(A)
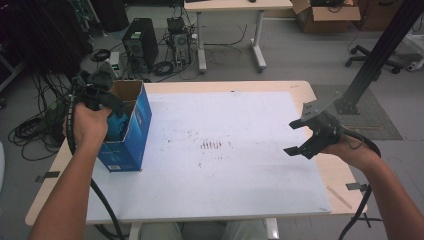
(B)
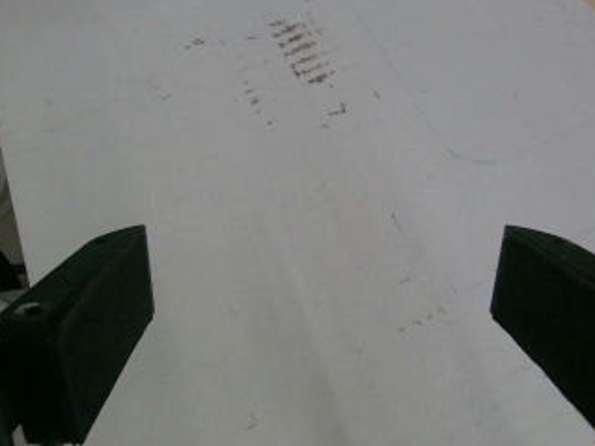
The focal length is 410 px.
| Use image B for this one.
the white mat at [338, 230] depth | 0.277 m |
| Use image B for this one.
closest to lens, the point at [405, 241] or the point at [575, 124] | the point at [405, 241] |
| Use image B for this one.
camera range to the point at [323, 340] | 0.251 m |
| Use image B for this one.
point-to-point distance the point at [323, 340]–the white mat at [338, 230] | 0.073 m |
